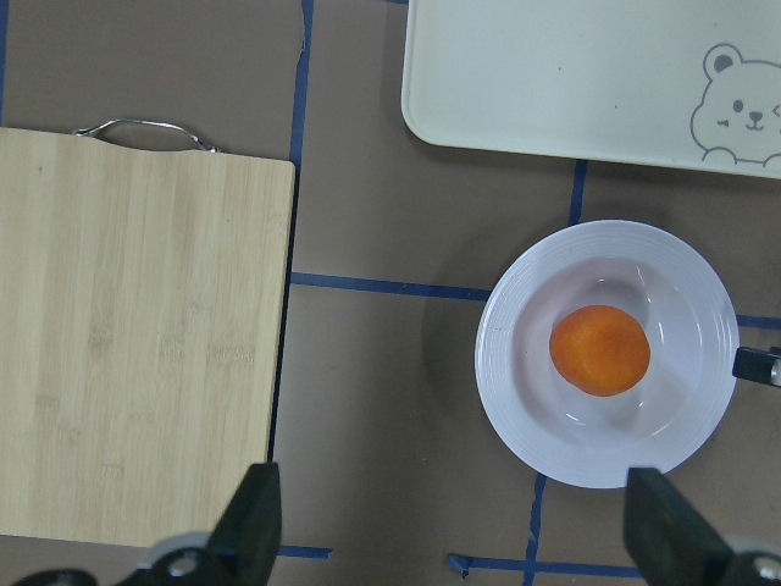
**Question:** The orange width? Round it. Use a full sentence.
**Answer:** The width across the orange works out to 0.07m.

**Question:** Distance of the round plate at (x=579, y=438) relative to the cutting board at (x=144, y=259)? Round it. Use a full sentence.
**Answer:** The distance of the cutting board at (x=144, y=259) from the round plate at (x=579, y=438) is about 0.39m.

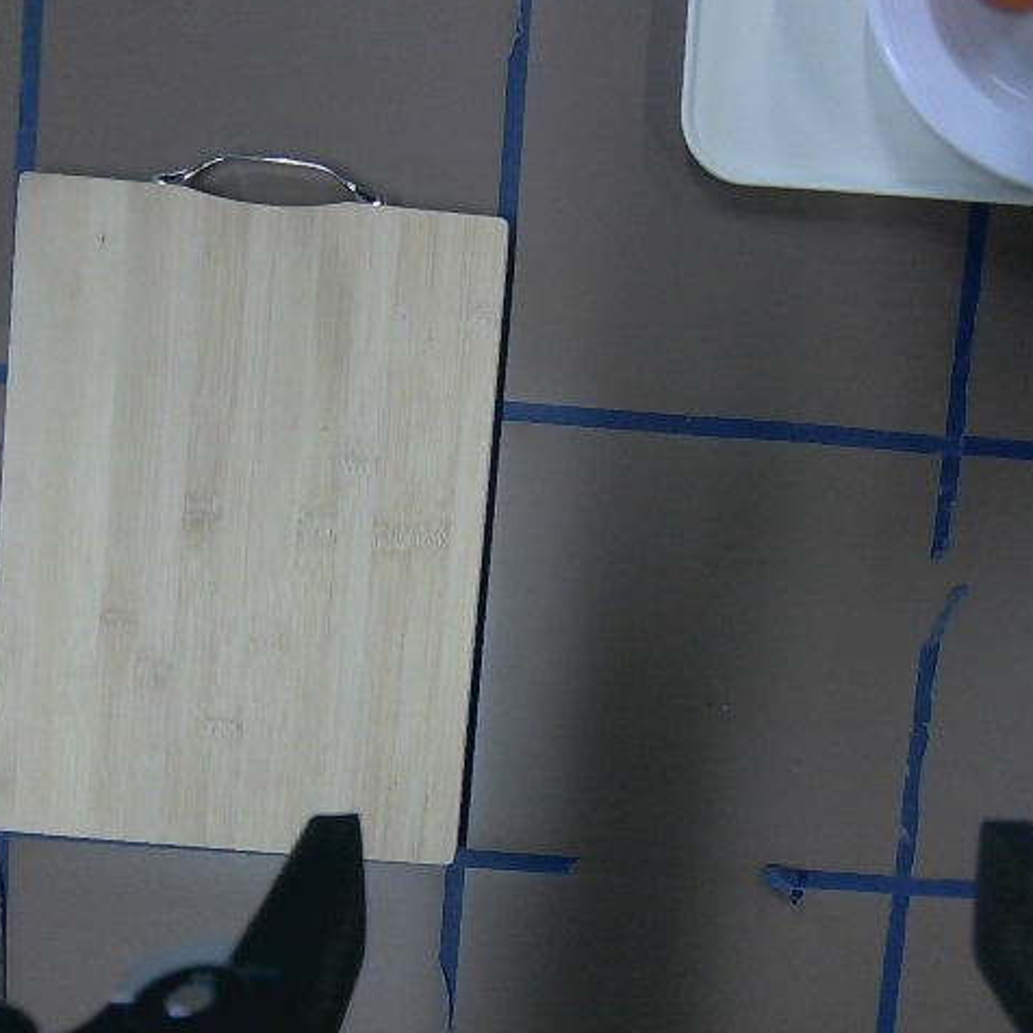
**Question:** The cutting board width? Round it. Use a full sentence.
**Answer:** The width across the cutting board works out to 0.24m.

